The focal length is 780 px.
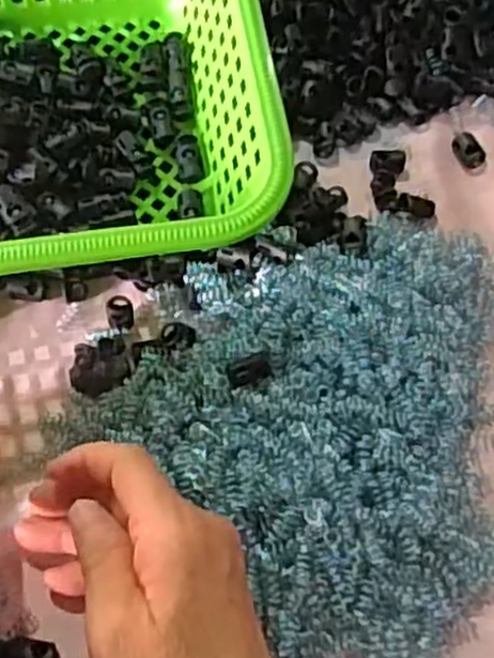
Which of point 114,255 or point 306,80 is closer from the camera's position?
point 114,255

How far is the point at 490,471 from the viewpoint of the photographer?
0.381 meters

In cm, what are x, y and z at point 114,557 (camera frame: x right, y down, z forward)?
(-5.1, 8.6, 29.9)

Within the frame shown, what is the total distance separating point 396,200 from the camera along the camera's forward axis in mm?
444

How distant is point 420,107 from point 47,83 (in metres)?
0.224

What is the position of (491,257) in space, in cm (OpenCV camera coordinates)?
(13.0, -4.0, 42.9)

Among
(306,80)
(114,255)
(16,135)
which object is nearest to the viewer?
(114,255)

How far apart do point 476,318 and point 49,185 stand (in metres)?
0.231

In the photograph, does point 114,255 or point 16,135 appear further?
point 16,135

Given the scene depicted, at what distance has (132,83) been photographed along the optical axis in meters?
0.441

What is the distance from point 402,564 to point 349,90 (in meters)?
0.275

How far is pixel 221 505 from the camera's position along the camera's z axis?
35.1cm

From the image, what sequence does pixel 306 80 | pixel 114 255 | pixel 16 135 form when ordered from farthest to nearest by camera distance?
pixel 306 80
pixel 16 135
pixel 114 255

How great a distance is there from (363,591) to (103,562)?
11.4 centimetres

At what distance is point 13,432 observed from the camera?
0.381m

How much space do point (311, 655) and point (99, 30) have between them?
357 mm

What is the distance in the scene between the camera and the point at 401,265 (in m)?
0.410

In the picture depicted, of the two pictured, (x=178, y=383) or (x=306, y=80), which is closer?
(x=178, y=383)

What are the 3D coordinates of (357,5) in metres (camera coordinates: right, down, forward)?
(0.067, -0.198, 0.468)

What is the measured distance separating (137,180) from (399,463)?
20.2cm

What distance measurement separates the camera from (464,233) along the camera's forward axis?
17.18 inches

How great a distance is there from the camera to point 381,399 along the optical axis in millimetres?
369

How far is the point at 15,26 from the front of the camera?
1.473 ft
